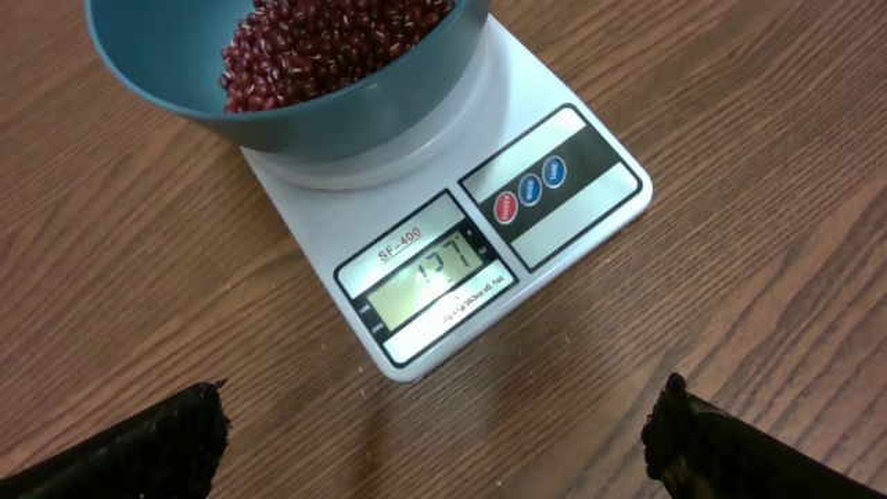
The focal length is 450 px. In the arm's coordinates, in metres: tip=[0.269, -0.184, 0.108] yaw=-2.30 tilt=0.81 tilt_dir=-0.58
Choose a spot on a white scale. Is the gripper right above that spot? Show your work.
White scale: at (575, 194)
Where the gripper would land: (483, 411)
Offset right in the picture ~ 0.047 m
Offset up in the picture ~ 0.094 m
Picture right, in the arm's axes = (cos(yaw), sin(yaw)) = (cos(-2.30), sin(-2.30)) = (-0.666, -0.746)
Picture up, in the arm's axes = (-sin(yaw), cos(yaw)) = (0.746, -0.666)
Move = offset right * picture right + offset up * picture up = 0.047 * (-0.666, -0.746) + 0.094 * (0.746, -0.666) = (0.039, -0.098) m
New position = tip + move = (0.269, -0.184) + (0.039, -0.098) = (0.308, -0.282) m
Distance to move = sqrt(0.039**2 + (-0.098)**2) = 0.105 m
Lined up (within 0.02 m)? 0.105 >= 0.02, so no
